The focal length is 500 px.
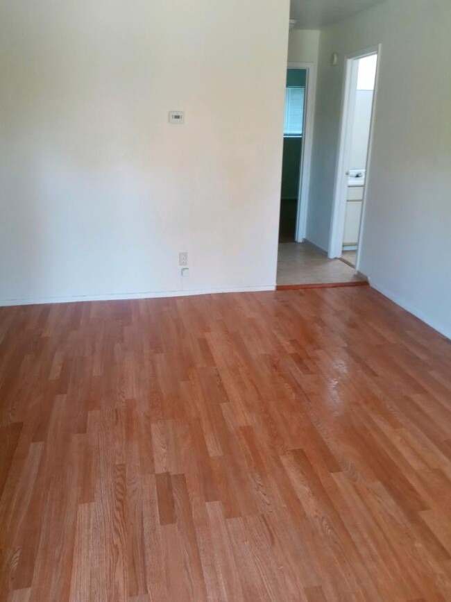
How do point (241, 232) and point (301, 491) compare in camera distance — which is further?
point (241, 232)

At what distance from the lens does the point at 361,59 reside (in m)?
4.96

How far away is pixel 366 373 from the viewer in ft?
10.2

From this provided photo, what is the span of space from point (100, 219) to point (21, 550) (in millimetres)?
2760

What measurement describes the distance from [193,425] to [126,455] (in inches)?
15.2

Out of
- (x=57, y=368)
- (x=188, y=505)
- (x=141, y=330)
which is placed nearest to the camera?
(x=188, y=505)

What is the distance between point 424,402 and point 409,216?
1.82 metres

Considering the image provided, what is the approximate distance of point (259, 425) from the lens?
2547 mm

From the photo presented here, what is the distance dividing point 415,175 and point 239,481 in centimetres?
288

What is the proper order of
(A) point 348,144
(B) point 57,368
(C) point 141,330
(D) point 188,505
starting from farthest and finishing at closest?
(A) point 348,144, (C) point 141,330, (B) point 57,368, (D) point 188,505

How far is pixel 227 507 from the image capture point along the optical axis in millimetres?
2008

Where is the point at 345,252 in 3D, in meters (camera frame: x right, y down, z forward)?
(1.44, -0.58, 5.95)

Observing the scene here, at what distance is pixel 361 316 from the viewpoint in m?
4.01

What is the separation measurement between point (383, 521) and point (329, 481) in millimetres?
277

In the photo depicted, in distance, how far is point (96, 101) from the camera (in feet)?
12.3

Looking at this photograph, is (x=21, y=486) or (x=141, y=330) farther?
(x=141, y=330)

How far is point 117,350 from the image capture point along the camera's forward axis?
10.9 ft

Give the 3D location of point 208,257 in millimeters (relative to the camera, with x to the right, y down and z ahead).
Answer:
(-149, -376, 4332)

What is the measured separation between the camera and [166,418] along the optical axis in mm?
2604

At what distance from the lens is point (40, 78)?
3.63 meters

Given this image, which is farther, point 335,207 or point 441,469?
point 335,207

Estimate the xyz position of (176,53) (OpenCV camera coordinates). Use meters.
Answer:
(-0.37, -1.87, 3.75)

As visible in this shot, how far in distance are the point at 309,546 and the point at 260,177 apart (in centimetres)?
307
